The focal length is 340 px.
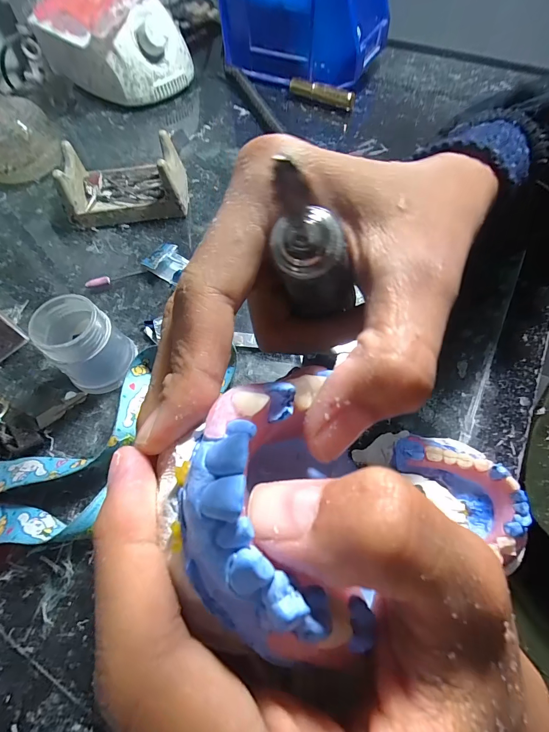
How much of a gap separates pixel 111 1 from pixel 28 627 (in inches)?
20.65

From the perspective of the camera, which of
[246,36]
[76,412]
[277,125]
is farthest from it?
[246,36]

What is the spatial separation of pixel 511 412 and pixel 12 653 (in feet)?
0.964

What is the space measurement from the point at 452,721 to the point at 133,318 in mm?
252

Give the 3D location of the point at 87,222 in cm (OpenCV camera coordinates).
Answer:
(-16.1, -12.4, 29.2)

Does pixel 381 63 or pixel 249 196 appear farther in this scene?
pixel 381 63

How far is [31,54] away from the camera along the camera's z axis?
1.354ft

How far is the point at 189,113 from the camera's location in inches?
15.53

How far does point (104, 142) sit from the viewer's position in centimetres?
36.2

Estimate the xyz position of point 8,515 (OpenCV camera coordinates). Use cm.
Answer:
(-14.5, 8.2, 18.5)

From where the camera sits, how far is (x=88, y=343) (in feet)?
0.612

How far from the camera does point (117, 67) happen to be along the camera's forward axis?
35.3cm

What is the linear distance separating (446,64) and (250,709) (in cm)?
59.3

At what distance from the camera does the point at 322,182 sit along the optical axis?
89 mm

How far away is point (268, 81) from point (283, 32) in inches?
1.76

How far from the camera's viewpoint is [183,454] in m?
0.077

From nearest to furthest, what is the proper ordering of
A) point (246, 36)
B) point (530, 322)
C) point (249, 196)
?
1. point (249, 196)
2. point (530, 322)
3. point (246, 36)

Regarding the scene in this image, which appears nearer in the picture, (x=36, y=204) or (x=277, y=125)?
(x=36, y=204)

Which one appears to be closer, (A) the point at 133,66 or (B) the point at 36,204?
(B) the point at 36,204

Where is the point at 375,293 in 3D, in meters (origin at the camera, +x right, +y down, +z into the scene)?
(0.026, -0.019, 0.088)

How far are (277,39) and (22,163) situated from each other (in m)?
0.301

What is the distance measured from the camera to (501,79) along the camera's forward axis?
1.288 ft

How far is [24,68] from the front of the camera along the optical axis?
0.426 m
